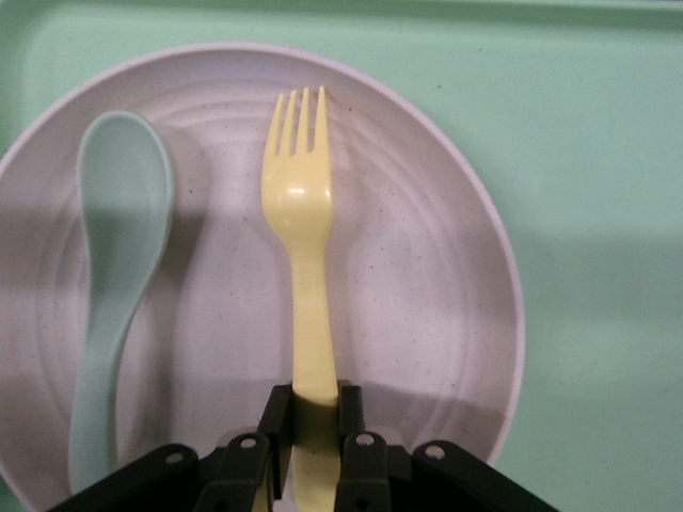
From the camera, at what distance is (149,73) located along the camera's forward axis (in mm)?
141

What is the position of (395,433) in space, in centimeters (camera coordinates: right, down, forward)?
(2.0, 6.9, 16.2)

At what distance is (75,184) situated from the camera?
15.5cm

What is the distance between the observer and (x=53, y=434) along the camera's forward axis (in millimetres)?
160

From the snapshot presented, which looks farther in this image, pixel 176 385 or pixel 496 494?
pixel 176 385

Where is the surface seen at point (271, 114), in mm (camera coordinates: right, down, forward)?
(-27, -54, 155)

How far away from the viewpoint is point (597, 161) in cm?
15.3

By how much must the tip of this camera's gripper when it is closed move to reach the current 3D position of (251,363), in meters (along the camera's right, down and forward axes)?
(-0.026, -0.017, 0.001)

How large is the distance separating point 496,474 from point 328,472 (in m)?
0.064

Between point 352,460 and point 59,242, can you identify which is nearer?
point 352,460

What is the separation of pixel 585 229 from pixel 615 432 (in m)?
0.080

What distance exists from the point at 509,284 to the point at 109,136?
15.4 centimetres

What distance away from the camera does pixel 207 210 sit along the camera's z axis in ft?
0.531

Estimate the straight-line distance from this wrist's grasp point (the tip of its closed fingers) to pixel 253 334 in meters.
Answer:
0.039

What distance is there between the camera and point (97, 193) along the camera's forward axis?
15.3 centimetres

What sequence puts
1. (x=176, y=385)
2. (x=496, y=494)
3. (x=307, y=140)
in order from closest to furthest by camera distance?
(x=496, y=494) < (x=307, y=140) < (x=176, y=385)

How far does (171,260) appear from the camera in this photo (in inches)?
6.44

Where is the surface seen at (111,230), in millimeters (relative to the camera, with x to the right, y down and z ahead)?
(-88, -10, 155)

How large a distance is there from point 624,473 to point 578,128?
13.5cm

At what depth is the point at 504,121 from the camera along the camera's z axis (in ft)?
0.506

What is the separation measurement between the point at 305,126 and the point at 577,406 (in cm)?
14.9

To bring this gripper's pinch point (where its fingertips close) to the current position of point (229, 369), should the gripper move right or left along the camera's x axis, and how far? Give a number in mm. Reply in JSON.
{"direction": "left", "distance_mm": 35}

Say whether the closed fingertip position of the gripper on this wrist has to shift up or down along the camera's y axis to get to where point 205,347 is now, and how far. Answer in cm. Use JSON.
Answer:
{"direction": "up", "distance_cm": 2.4}

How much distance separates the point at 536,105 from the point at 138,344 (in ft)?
0.595

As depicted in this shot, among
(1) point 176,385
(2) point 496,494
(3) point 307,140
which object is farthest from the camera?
(1) point 176,385

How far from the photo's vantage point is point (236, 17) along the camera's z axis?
15.8cm
